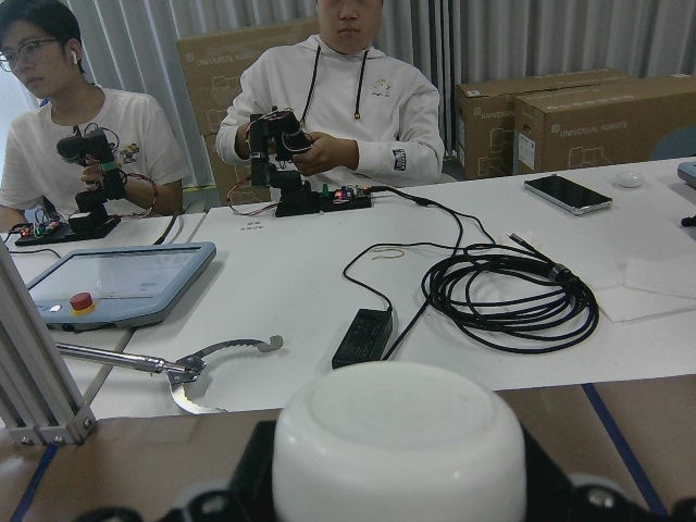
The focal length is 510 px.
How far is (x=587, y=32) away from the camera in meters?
2.95

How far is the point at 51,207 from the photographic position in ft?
4.69

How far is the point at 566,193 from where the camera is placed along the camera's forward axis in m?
0.94

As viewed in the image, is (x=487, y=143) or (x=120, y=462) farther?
(x=487, y=143)

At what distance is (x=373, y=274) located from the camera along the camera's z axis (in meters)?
0.80

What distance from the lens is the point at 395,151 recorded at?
1.27 metres

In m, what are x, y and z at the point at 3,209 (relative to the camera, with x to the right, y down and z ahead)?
(-0.968, -0.144, 1.406)

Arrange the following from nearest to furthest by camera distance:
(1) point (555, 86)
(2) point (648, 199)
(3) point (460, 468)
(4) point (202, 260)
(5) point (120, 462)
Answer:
(3) point (460, 468) < (5) point (120, 462) < (4) point (202, 260) < (2) point (648, 199) < (1) point (555, 86)

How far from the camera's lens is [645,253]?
75.0 cm

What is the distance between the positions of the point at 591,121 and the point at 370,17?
5.043 ft

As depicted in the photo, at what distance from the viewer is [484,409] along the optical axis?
12.1 cm

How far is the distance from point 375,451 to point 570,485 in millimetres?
47

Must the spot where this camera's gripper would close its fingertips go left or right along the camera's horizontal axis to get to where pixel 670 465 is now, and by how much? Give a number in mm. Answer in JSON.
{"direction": "right", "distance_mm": 223}

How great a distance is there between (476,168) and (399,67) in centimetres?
167.7

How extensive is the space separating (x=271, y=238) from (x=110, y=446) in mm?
544

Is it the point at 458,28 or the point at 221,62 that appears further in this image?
the point at 458,28

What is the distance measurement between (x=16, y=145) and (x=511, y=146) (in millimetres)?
2346

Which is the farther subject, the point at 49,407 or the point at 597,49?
the point at 597,49

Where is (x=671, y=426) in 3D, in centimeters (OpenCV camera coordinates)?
(25.4, 13.1, 39.8)

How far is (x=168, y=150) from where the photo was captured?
4.575 ft

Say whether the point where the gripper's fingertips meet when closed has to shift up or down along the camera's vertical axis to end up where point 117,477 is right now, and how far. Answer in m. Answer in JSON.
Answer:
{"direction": "down", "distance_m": 0.122}

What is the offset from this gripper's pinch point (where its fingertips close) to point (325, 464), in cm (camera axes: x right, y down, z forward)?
(-1.7, -1.6, -5.7)

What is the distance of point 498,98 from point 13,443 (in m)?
2.70

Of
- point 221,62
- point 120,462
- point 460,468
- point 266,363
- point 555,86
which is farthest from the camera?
point 555,86

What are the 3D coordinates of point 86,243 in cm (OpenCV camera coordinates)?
(-53.3, -3.6, 102.0)

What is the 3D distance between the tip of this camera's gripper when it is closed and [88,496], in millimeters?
357

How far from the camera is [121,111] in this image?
134.2 centimetres
